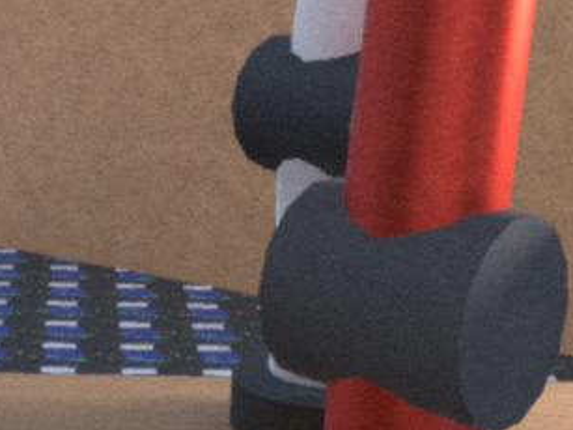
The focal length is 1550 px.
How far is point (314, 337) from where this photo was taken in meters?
0.668

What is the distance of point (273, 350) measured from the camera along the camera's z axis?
69.1 cm

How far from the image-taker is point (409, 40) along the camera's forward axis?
0.643 metres

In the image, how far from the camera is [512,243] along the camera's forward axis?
25.35 inches

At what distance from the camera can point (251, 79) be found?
81.3 cm
